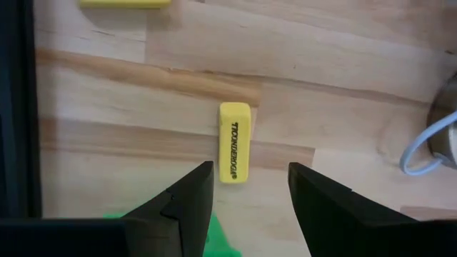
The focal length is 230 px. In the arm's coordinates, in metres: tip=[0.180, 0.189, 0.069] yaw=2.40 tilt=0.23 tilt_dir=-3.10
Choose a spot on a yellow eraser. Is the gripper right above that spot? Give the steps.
Yellow eraser: at (233, 111)
Spot straight below the gripper: (231, 141)
Offset right in the picture ≈ 0.002 m
Offset up in the picture ≈ 0.022 m
Picture right, in the arm's axes = (cos(yaw), sin(yaw)) = (cos(2.40), sin(2.40)) = (-0.737, 0.675)
Picture up, in the arm's axes = (-sin(yaw), cos(yaw)) = (-0.675, -0.737)
Move = offset right × picture right + offset up × picture up = 0.002 × (-0.737, 0.675) + 0.022 × (-0.675, -0.737) = (-0.016, -0.015) m
Target = tip + move = (0.180, 0.189) + (-0.016, -0.015) = (0.164, 0.174) m
Length of the move = √((-0.016)² + (-0.015)²) = 0.022 m
Lined up (within 0.02 m)? 0.022 ≥ 0.02, so no
